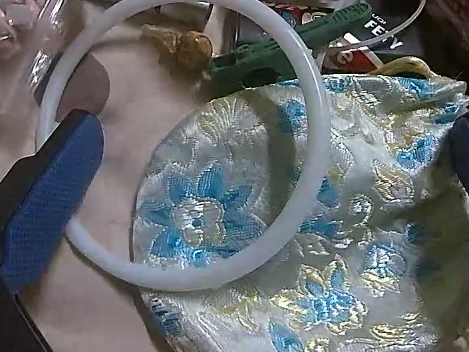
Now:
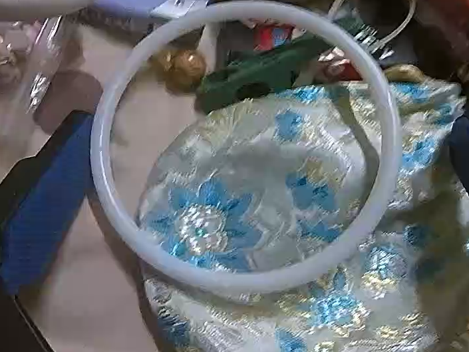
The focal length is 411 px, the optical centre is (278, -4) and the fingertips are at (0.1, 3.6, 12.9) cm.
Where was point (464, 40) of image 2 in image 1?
out of view
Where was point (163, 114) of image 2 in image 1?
[165, 98]
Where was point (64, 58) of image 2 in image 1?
[67, 36]
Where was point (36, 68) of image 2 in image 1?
[38, 44]
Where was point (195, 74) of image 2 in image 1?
[200, 57]
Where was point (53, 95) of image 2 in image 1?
[55, 73]
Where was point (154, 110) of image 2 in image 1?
[157, 94]
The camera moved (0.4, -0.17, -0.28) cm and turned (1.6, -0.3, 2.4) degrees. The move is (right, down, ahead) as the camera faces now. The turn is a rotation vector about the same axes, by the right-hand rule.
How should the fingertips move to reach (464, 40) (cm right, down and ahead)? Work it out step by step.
In image 1: out of view, so can't triangulate
Depth by eye ≈ 12.1 cm
Right of the camera ≈ 5.9 cm
Down from the camera ≈ 1.4 cm
From the fingertips = (right, down, depth) − fingertips = (5.9, 1.4, 12.1) − (0.1, 3.6, 12.9) = (5.8, -2.2, -0.8) cm
Between the fingers? no
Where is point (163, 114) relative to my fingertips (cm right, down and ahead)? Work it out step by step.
In image 1: (165, 98)
Lens distortion: too large to triangulate
Depth by eye ≈ 11.9 cm
Right of the camera ≈ -3.5 cm
Down from the camera ≈ 3.6 cm
From the fingertips = (right, down, depth) − fingertips = (-3.5, 3.6, 11.9) − (0.1, 3.6, 12.9) = (-3.6, 0.0, -1.0) cm
Between the fingers? maybe
